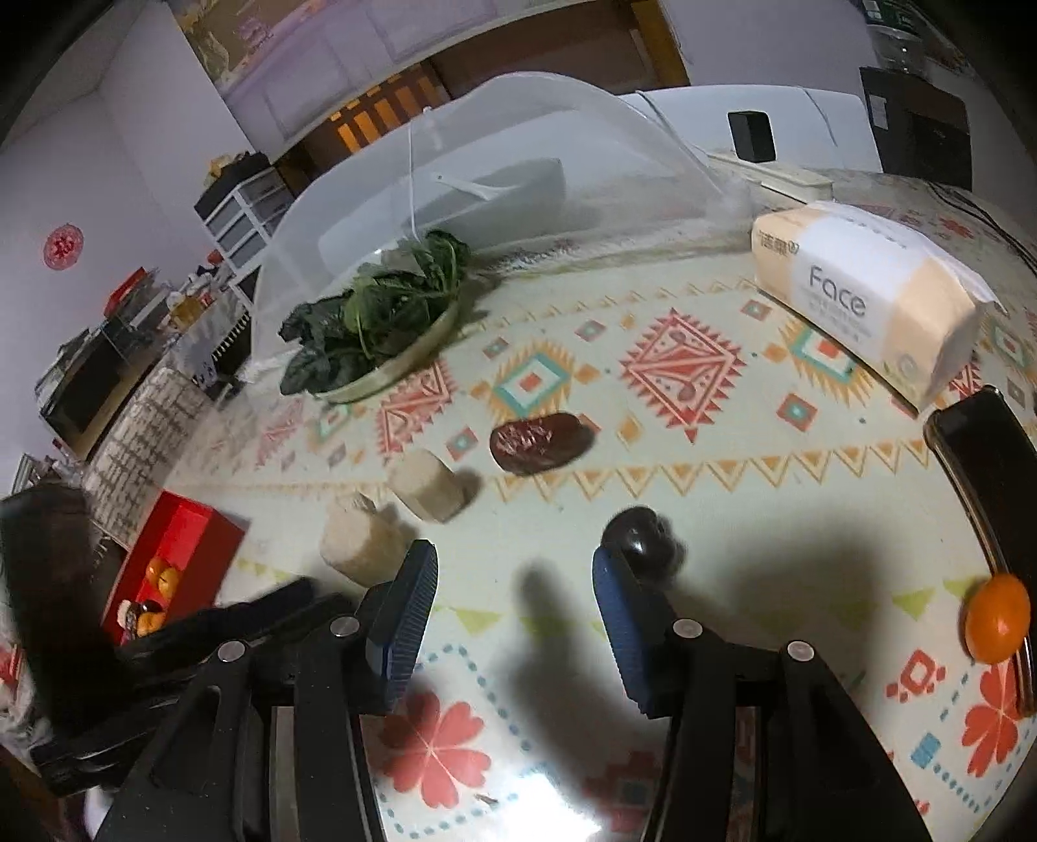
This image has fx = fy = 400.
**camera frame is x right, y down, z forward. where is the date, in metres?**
0.013, -0.002, 0.181

